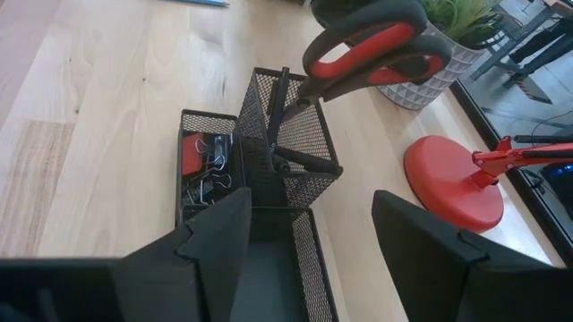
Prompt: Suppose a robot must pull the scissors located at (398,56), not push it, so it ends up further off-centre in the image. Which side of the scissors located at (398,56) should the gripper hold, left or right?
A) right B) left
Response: A)

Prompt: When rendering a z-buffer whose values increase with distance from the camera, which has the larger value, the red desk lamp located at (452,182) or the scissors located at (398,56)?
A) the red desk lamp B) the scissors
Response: A)

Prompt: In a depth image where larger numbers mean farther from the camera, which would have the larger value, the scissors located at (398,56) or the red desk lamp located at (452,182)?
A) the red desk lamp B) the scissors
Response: A)

